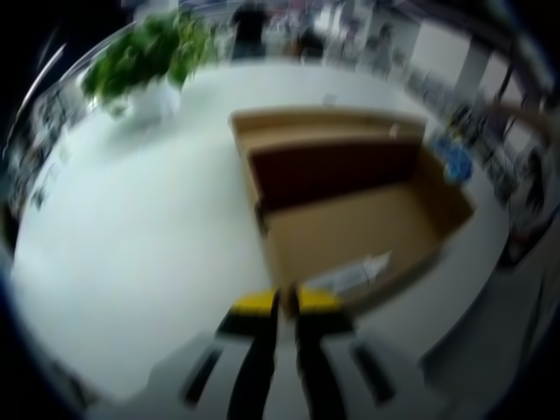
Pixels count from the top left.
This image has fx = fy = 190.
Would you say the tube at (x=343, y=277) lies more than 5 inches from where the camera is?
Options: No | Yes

Yes

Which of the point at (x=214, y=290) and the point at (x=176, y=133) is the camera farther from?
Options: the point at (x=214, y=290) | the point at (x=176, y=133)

the point at (x=176, y=133)

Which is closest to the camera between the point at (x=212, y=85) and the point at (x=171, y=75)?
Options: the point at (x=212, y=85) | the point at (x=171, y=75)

the point at (x=171, y=75)

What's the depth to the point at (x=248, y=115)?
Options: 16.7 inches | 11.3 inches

11.3 inches

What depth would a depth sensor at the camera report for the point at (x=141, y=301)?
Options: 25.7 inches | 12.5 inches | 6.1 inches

6.1 inches

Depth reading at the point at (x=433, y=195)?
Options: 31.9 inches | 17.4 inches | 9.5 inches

9.5 inches

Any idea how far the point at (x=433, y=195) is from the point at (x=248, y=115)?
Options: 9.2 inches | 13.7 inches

13.7 inches

